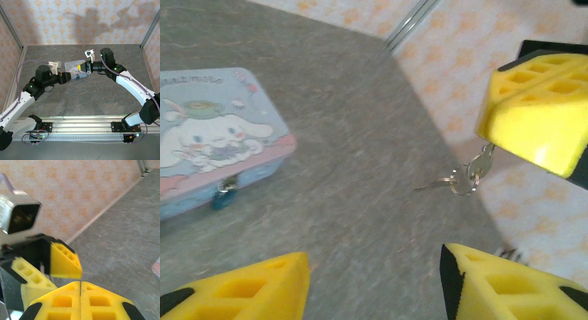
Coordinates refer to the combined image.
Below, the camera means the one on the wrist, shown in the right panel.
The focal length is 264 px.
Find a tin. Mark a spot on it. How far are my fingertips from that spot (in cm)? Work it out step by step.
Where the fingertips would meet: pixel (374, 257), depth ≈ 9.4 cm
Tin: pixel (220, 143), depth ≈ 26.7 cm
Forward = object depth - fingertip depth = 26.7 - 9.4 = 17.3 cm
Right of the fingertips ≈ -15.5 cm
Down from the fingertips ≈ -5.2 cm
Distance = √(forward² + right² + down²) = √(17.3² + (-15.5)² + (-5.2)²) = 23.8 cm
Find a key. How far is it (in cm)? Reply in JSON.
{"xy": [482, 165], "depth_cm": 11.8}
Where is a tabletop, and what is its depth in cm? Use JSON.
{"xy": [360, 220], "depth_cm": 42.9}
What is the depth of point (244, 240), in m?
0.308
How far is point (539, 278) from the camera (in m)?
0.066
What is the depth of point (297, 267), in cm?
8.1
